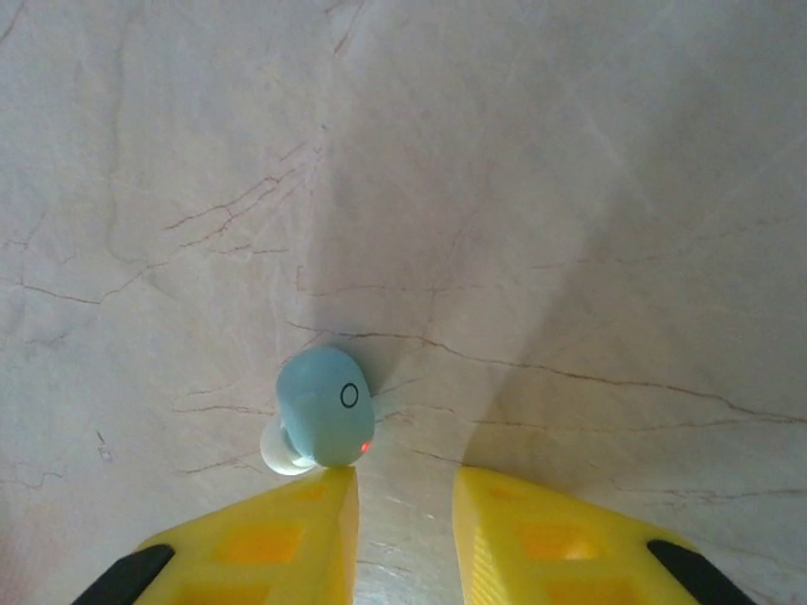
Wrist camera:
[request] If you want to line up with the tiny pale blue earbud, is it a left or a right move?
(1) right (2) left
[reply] 2
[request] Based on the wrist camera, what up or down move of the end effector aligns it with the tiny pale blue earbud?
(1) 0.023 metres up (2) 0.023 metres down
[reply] 1
